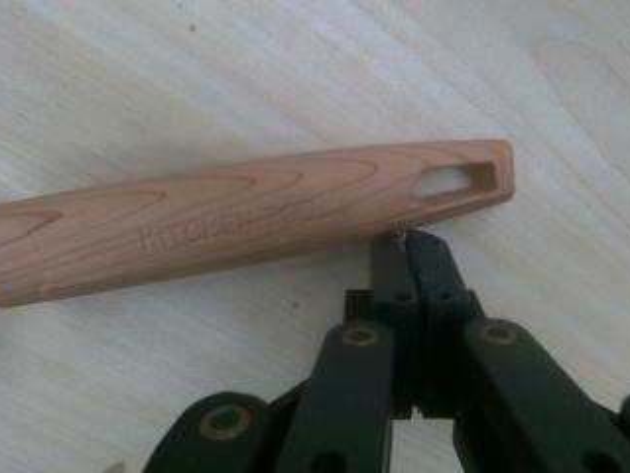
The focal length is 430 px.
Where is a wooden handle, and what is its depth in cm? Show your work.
Location: (235, 223)
Edges: (221, 167), (238, 264)
Span in the image = sqrt((238 - 221)^2 + (264 - 167)^2) = 98 px
True span: about 2.3 cm
Depth = focal length * true span / span in the image = 430 * 2.3 / 98 = 10.1 cm
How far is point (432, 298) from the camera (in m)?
0.075
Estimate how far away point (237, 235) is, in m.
0.098
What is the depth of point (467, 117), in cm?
12.0
